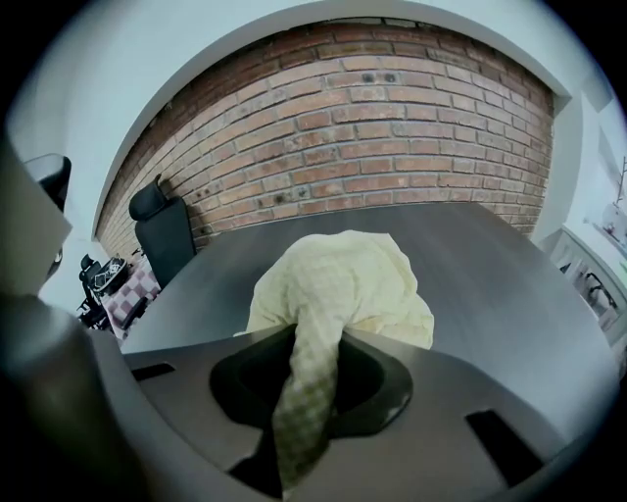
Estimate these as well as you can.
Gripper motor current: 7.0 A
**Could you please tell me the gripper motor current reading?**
7.0 A

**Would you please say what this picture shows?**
A wide-angle view from a gripper shows a pale yellow cloth, with a checked part hanging toward the camera, in front of a dark grey table and a brick wall.

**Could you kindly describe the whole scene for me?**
A pale yellow cloth is bunched up near the gripper, over a large dark grey tabletop. Behind the table is a brick wall framed by white walls, with a black chair and a checked pink and white cloth on the left. On the right are some white furnishings holding a few items.

**Please verify whether the lens is less than 1000mm from the point at column 219, row 222. Reply YES or NO.**
YES

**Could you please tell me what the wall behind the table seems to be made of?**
Reddish-brown bricks.

**depth from camera for the point at column 330, row 120
(Unit: mm)**
368

**Estimate the camera's range to the brick wall at pixel column 392, row 128. (Unit: mm)**
353

